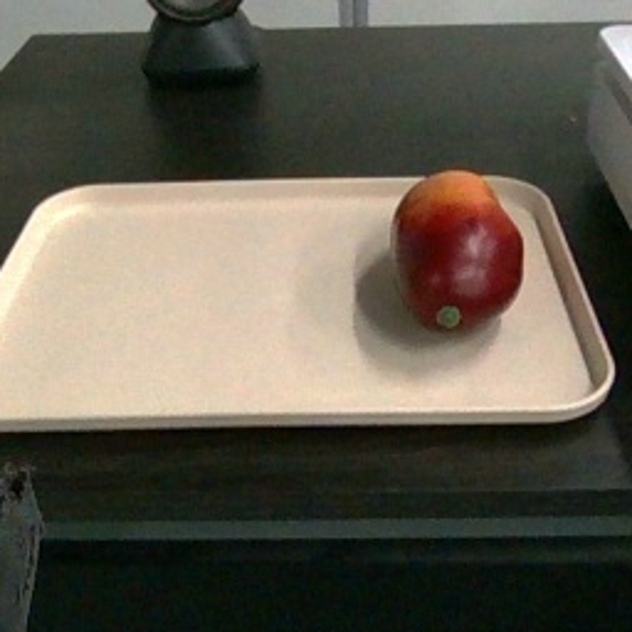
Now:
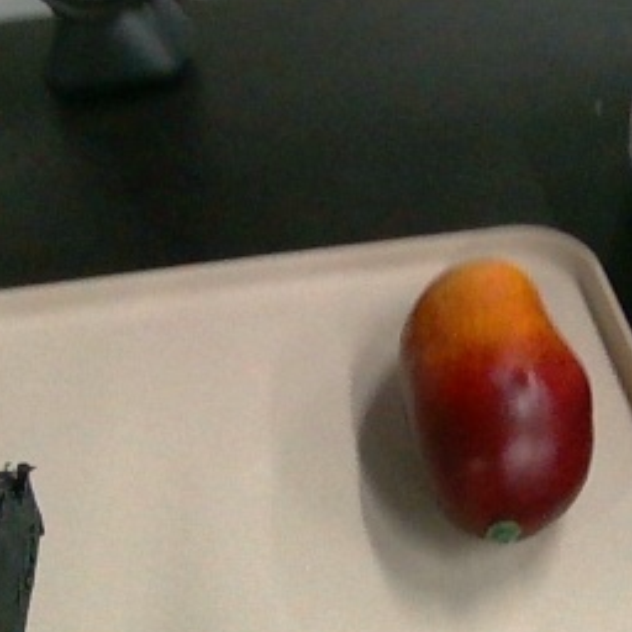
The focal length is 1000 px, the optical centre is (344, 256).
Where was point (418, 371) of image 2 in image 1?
[401, 225]
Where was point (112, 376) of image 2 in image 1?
[179, 242]
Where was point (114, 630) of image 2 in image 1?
[169, 371]
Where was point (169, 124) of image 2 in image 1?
[236, 105]
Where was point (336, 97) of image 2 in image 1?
[369, 98]
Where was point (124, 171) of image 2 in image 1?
[198, 130]
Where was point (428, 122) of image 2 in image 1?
[438, 118]
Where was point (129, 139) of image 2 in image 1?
[204, 111]
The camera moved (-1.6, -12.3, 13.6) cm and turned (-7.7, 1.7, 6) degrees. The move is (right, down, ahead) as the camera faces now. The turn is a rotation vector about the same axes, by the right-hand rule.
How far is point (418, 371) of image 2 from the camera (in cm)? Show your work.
Match in image 1: (401, 225)
Lens distortion: small
Corrected for the turn = (401, 225) rotated by (7.7, -1.7, -6) degrees = (361, 85)
Parallax in y = 85 - 371 = -286 px
Pixels from centre = 85 - 256 = -171 px
Depth = (focal length * move down - pixels from centre * move ahead) / parallax = (1000 * (-12.3) - (-171) * 13.6) / (-286) = (-12300 - (-2325.6)) / (-286) = -9974.4 / (-286) = 34.9 cm
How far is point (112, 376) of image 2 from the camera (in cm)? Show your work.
Match in image 1: (179, 242)
Lens distortion: small
Corrected for the turn = (179, 242) rotated by (7.7, -1.7, -6) degrees = (139, 126)
Parallax in y = 126 - 376 = -250 px
Pixels from centre = 126 - 256 = -130 px
Depth = (focal length * move down - pixels from centre * move ahead) / parallax = (1000 * (-12.3) - (-130) * 13.6) / (-250) = (-12300 - (-1768)) / (-250) = -10532 / (-250) = 42.1 cm
